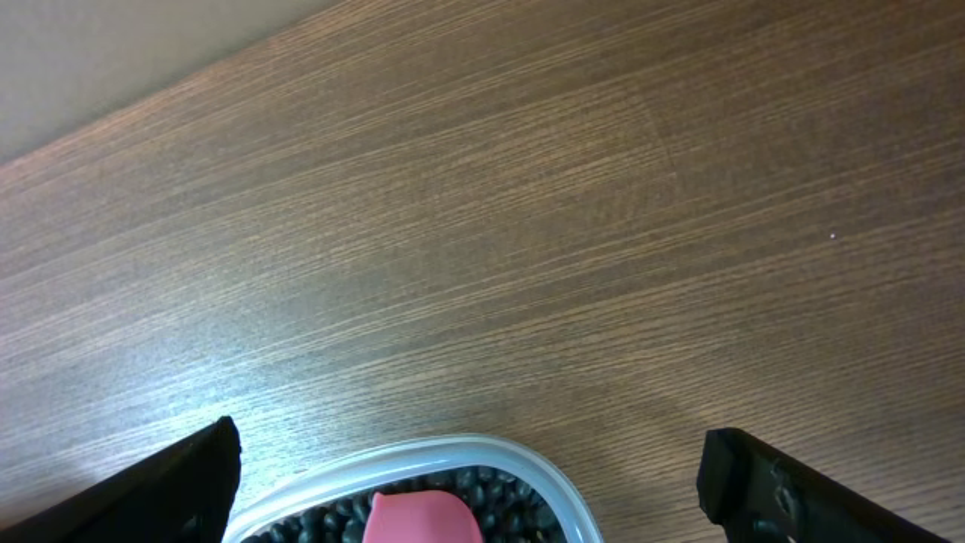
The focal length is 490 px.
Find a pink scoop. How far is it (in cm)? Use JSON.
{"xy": [419, 518], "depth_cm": 18.4}
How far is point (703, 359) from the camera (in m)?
0.231
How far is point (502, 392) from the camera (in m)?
0.250
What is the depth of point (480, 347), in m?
0.258
